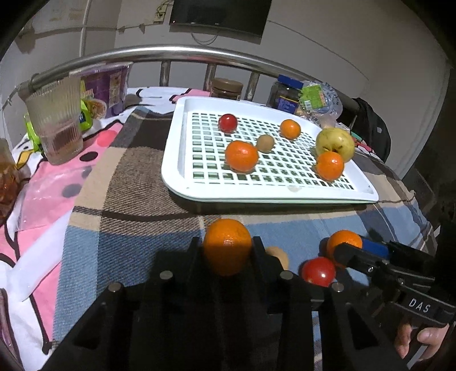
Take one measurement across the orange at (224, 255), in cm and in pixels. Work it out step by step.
Physical size ≈ 3.9 cm
Opposite edges: (219, 275), (234, 219)
Size in pixels = √((234 − 219)² + (275 − 219)²) = 58 px
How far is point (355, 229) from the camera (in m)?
0.189
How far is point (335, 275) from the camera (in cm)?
13.8
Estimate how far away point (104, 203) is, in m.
0.132
